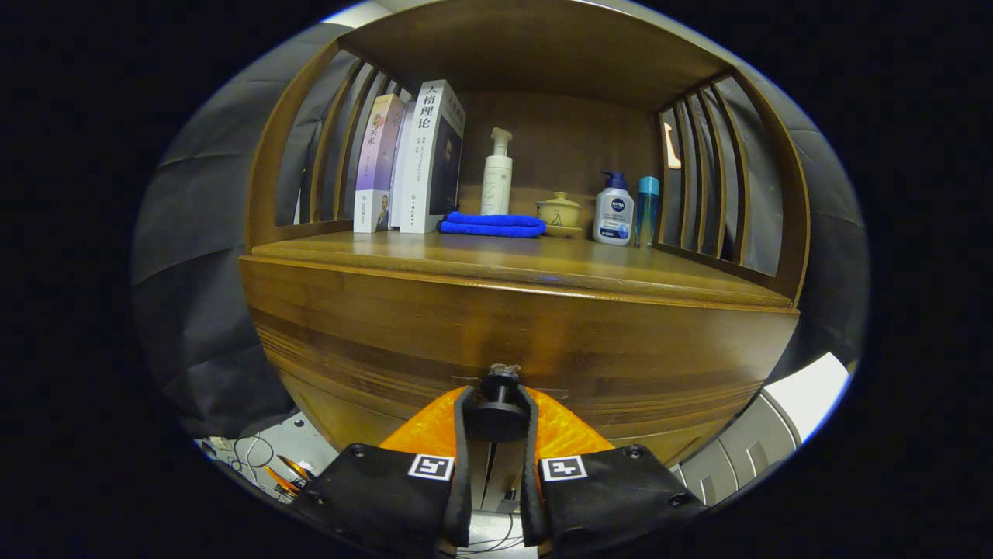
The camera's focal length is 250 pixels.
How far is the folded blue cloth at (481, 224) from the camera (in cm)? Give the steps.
Real size ≈ 13.4 cm
Edge pixels: (442, 222), (545, 228)
Size in the image = √((545 - 442)² + (228 - 222)²) = 103 px
Depth = focal length · real size / size in the image = 250 · 13.4 / 103 = 32.5 cm
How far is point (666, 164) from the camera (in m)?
0.360
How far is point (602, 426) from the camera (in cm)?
14.9
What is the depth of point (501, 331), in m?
0.137
